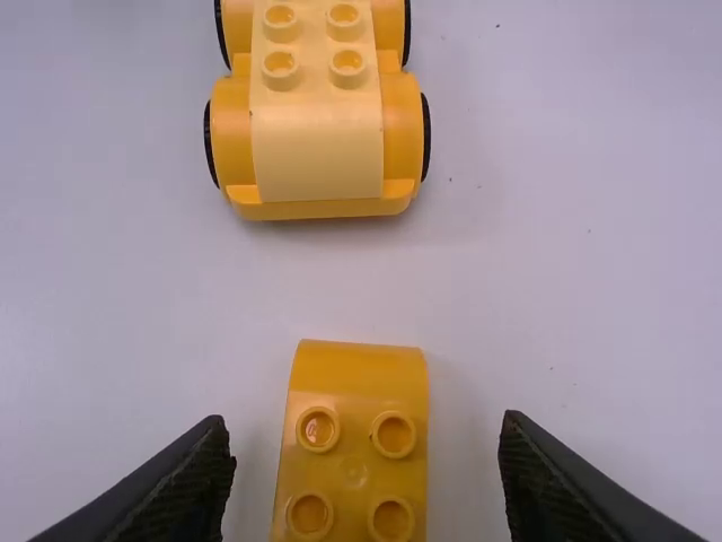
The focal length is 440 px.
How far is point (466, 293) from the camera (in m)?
0.132
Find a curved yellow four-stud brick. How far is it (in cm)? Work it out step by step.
Pixel: (353, 473)
Endpoints: (282, 440), (426, 445)
Apparent size = √((426 - 282)² + (445 - 440)²) = 144 px
Actual size ≈ 3.1 cm
Distance from the camera = focal length · actual size / apparent size = 440 · 3.1 / 144 = 9.5 cm
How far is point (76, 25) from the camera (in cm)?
16.6
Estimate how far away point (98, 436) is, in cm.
11.4
